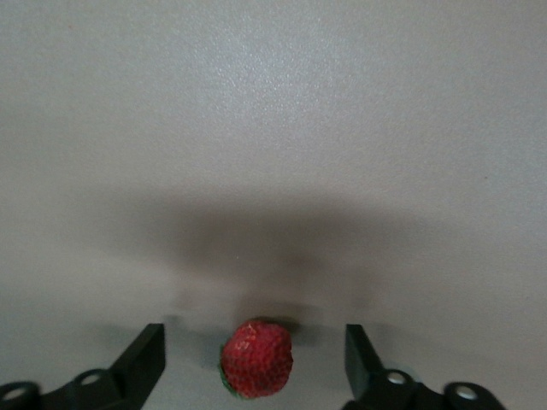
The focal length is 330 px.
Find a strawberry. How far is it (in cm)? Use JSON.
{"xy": [255, 356], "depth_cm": 13.3}
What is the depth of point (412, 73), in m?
0.138
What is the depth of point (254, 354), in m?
0.134
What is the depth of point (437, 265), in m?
0.152
